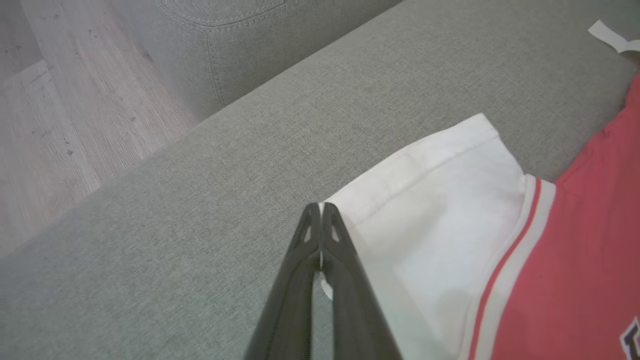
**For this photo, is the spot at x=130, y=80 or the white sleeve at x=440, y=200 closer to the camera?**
The white sleeve at x=440, y=200.

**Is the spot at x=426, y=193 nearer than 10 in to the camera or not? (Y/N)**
Y.

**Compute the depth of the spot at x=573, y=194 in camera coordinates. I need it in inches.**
6.0 in.

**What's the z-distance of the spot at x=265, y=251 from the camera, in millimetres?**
145 mm.

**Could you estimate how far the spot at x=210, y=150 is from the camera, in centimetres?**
17.4 cm.

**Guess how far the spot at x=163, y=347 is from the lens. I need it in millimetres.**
128 mm.

